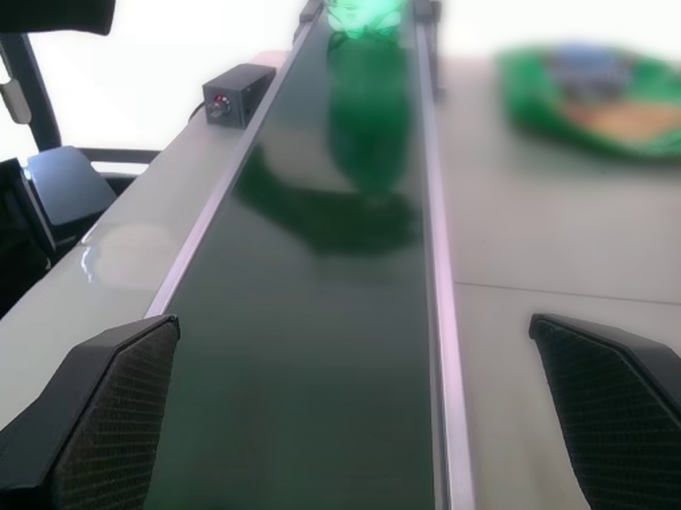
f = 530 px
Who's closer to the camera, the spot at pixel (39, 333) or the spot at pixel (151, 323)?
The spot at pixel (151, 323).

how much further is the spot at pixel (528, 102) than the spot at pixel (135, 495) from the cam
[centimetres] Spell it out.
Twenty-nine centimetres.

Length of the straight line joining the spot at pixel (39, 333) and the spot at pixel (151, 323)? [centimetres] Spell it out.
Twenty centimetres.

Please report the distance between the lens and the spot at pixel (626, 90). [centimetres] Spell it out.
Forty-three centimetres.

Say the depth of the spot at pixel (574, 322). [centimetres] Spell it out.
Ten centimetres.

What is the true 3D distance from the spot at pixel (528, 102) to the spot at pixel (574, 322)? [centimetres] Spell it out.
Thirty centimetres.

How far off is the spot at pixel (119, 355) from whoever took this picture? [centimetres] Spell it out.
Seven centimetres.

